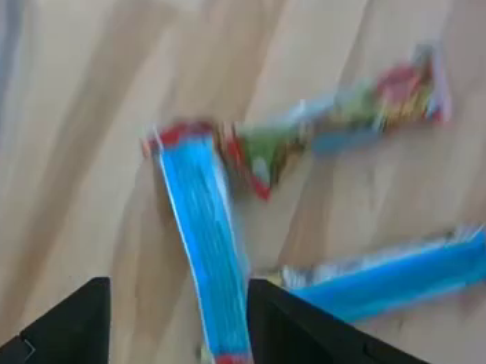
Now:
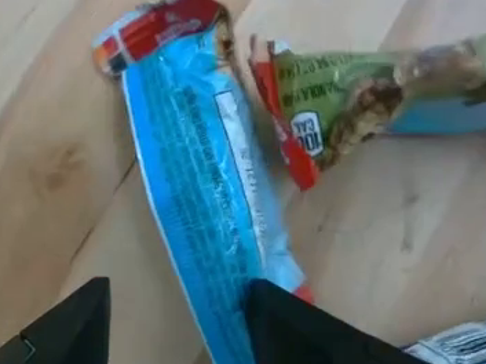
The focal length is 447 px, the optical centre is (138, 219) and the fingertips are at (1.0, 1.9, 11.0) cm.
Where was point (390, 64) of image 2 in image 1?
[296, 127]
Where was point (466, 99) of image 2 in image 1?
[347, 131]
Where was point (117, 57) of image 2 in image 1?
[156, 146]
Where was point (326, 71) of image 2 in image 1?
[266, 137]
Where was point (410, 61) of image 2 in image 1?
[306, 123]
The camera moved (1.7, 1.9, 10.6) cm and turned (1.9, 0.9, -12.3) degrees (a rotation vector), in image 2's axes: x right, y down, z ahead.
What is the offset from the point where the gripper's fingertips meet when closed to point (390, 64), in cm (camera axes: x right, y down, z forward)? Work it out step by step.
In image 1: (296, 127)
Lens distortion: small
Corrected for the turn = (296, 127) rotated by (-1.9, -0.9, 12.3) degrees = (302, 177)
Parallax in y = 177 − 64 = 113 px
Pixels from centre = 177 − 219 = -42 px
Depth = (focal length × move down − pixels from centre × move ahead) / parallax = (447 × 1.9 − (-42) × 10.6) / 113 = (849.3 − (-445.2)) / 113 = 1294.5 / 113 = 11.5 cm
Right of the camera = (x − centre x) × depth / focal length = (390 − 138) × 11.5 / 447 = 6.5 cm
Down from the camera = (y − centre y) × depth / focal length = (64 − 219) × 11.5 / 447 = -4.0 cm
Offset = (right, down, depth) − fingertips = (6.5, -4.0, 11.5) − (1.0, 1.9, 11.0) = (5.5, -5.9, 0.5) cm
Would closing now pinch that exact spot? no
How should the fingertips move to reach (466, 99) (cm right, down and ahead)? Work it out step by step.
In image 1: (347, 131)
Lens distortion: small
Corrected for the turn = (347, 131) rotated by (-1.9, -0.9, 12.3) degrees = (350, 192)
Parallax in x = 350 − 466 = -116 px
Pixels from centre = 350 − 138 = 212 px
Depth = (focal length × move right − pixels from centre × move ahead) / parallax = (447 × 1.7 − 212 × 10.6) / (-116) = (759.9 − 2247.2) / (-116) = -1487.3 / (-116) = 12.8 cm
Right of the camera = (x − centre x) × depth / focal length = (466 − 138) × 12.8 / 447 = 9.4 cm
Down from the camera = (y − centre y) × depth / focal length = (99 − 219) × 12.8 / 447 = -3.4 cm
Offset = (right, down, depth) − fingertips = (9.4, -3.4, 12.8) − (1.0, 1.9, 11.0) = (8.4, -5.3, 1.8) cm
Would closing now pinch that exact spot? no
